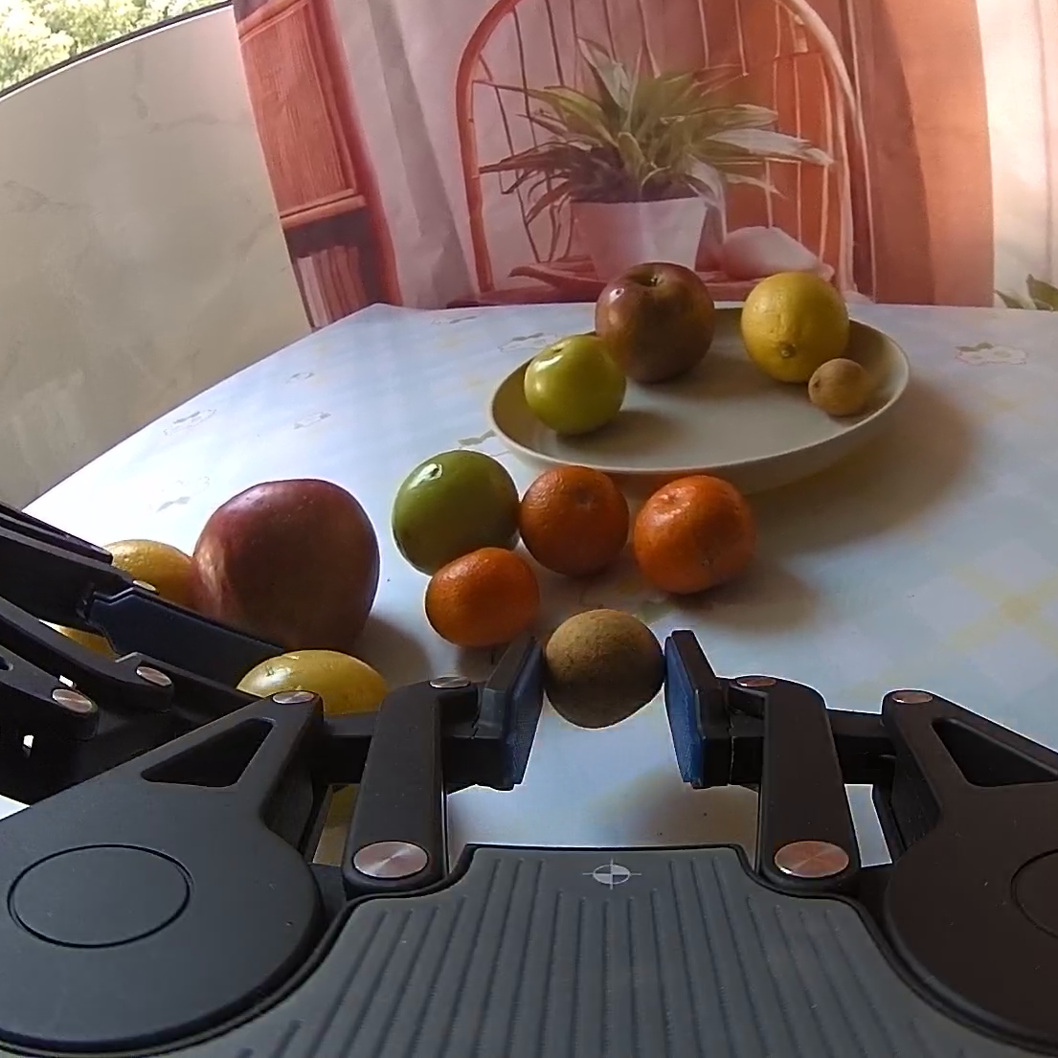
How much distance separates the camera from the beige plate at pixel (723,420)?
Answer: 32.8 cm
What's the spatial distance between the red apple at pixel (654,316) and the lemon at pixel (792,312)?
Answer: 7.0 cm
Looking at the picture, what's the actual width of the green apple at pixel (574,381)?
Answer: 4.4 cm
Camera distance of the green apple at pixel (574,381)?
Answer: 31.9 cm
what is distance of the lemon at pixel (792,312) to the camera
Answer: 32.1 cm
